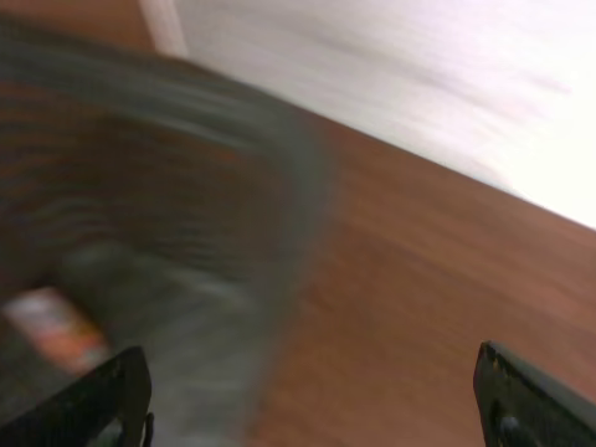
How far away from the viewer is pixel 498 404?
0.265 ft

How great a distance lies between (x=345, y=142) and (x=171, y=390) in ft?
1.285

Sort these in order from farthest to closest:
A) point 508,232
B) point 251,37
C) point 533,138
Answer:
point 251,37, point 508,232, point 533,138

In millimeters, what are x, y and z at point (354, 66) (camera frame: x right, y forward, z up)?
(73, 517, 203)

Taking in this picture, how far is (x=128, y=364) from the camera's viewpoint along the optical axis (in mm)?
87

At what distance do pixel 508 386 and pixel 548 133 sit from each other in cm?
47.7

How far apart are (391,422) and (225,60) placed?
545 millimetres

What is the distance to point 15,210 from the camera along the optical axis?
1.213 feet

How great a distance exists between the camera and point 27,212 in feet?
1.248

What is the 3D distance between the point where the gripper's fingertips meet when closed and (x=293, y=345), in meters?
0.359

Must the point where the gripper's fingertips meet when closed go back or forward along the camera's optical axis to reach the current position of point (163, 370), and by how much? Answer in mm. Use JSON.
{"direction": "forward", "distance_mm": 311}

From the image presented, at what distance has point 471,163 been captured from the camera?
0.546 metres

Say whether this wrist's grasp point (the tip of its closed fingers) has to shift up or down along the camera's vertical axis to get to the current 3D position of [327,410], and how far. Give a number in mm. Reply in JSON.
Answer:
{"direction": "down", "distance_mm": 157}

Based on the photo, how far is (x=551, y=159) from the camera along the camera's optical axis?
480mm

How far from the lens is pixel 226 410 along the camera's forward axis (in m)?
0.395

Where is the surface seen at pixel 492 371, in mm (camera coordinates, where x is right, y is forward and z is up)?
(42, 84, -32)

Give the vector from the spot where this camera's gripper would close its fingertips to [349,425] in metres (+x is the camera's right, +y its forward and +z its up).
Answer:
(0.049, 0.307, -0.169)

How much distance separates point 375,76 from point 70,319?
444 mm

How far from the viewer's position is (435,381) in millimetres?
425

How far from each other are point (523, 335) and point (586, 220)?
199 mm

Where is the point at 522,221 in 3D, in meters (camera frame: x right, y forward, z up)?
(0.303, 0.529, 0.003)

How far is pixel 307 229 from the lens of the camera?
0.513 metres

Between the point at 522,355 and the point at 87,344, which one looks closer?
the point at 87,344

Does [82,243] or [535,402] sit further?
[82,243]

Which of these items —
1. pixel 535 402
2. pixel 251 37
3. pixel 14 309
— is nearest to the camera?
pixel 535 402

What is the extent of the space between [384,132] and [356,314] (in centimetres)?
27.2
